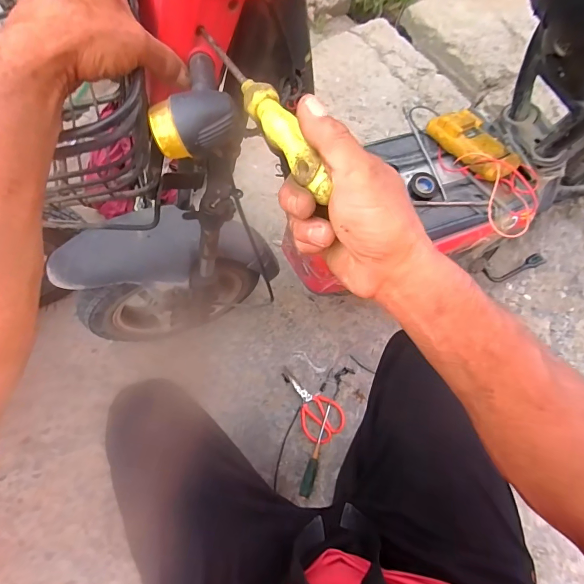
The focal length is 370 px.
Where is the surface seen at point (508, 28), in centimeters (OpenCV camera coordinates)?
(90.7, -110.5, 155.7)

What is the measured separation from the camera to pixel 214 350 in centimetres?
95.8

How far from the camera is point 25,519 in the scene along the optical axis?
824 mm

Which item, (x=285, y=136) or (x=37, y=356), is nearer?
(x=285, y=136)

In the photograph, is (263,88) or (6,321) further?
(263,88)

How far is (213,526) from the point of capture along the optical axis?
483 millimetres

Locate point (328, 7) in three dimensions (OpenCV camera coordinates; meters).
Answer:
(0.164, -1.270, 1.659)

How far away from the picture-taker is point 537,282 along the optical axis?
1.114 metres

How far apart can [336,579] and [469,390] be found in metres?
0.309

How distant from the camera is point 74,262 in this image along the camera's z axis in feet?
1.942

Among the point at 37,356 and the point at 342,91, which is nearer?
the point at 37,356

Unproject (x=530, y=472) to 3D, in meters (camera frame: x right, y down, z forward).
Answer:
(0.159, 0.120, 0.247)

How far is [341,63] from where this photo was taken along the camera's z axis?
1474 mm

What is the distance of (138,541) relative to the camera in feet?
1.505

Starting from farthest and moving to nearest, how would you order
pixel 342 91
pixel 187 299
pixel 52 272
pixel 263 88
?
1. pixel 342 91
2. pixel 187 299
3. pixel 52 272
4. pixel 263 88

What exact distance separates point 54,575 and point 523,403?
99.0 centimetres

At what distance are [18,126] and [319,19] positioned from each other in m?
1.763

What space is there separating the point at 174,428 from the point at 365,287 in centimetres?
37.8

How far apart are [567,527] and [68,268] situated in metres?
0.668

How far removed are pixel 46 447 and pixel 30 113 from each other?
0.911 metres

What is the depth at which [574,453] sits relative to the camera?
0.734 ft

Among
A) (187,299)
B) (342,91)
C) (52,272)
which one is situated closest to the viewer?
(52,272)

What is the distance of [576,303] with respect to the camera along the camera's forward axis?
42.69 inches
